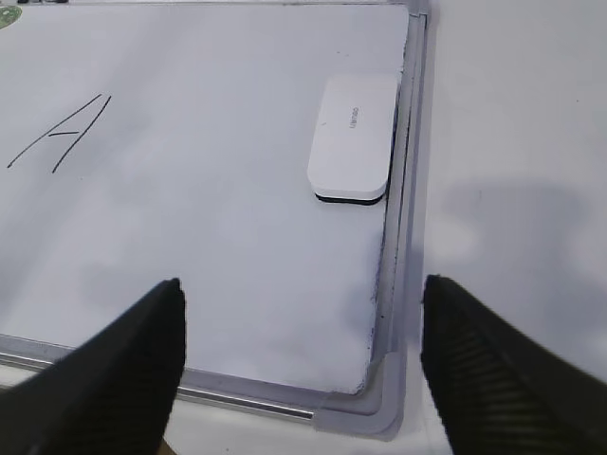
How far apart, point to point, are the spot at (113, 300) and the spot at (424, 41)?
A) 59.5 centimeters
B) 14.9 centimeters
C) 23.6 centimeters
D) 37.5 centimeters
D) 37.5 centimeters

Tell me how far it is between the spot at (78, 393) and the spot at (374, 294).
A) 25.5 centimeters
B) 46.1 centimeters
A) 25.5 centimeters

From this vantage point, how far off is the spot at (374, 294)?
A) 15.0 centimeters
B) 31.0 centimeters
C) 21.5 centimeters
D) 10.4 centimeters
B) 31.0 centimeters

Tell me which of the spot at (307, 434) and the spot at (78, 393) is more distant from the lens.
A) the spot at (78, 393)
B) the spot at (307, 434)
B) the spot at (307, 434)

